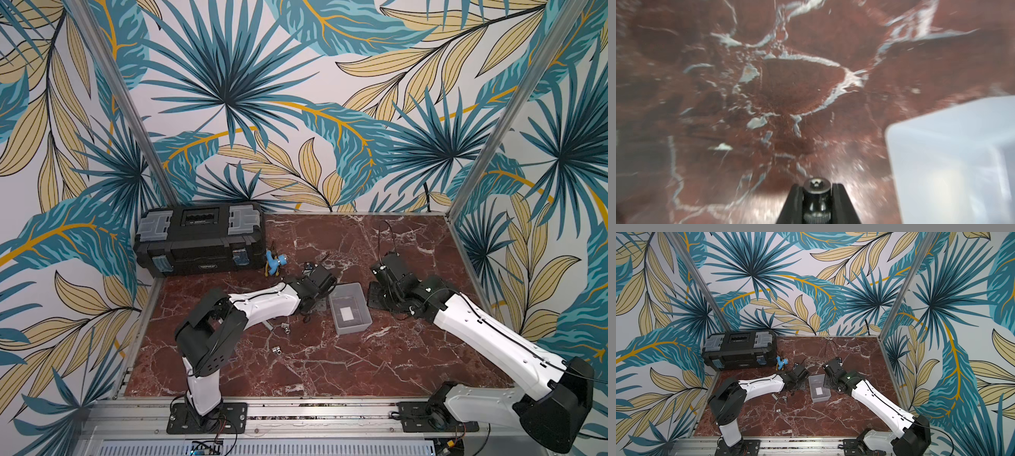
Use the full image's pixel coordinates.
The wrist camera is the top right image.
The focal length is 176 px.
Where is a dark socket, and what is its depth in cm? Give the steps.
Position in the image: (816, 208)
Edges: (802, 211), (831, 212)
Size in the image = sqrt((831 - 802)**2 + (212 - 211)**2) = 29 px
True size ~ 1.2 cm
Depth = focal length * true size / size in the image = 176 * 1.2 / 29 = 7.3 cm
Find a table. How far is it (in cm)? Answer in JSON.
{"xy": [810, 71], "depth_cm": 12.7}
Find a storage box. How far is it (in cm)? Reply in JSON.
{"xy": [973, 152], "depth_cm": 14.1}
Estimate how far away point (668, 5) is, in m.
0.115
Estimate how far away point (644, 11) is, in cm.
11.3
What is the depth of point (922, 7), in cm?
13.9
